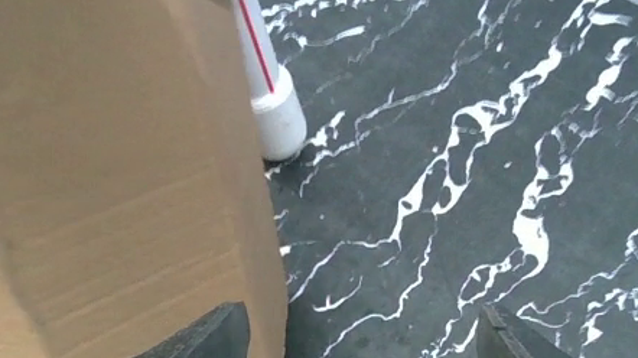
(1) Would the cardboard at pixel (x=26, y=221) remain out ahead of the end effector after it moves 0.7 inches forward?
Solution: Yes
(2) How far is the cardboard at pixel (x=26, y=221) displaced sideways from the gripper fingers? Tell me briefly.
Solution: 3.5 inches to the left.
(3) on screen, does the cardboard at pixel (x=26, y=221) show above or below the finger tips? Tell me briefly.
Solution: The cardboard at pixel (x=26, y=221) appears above the finger tips in the image.
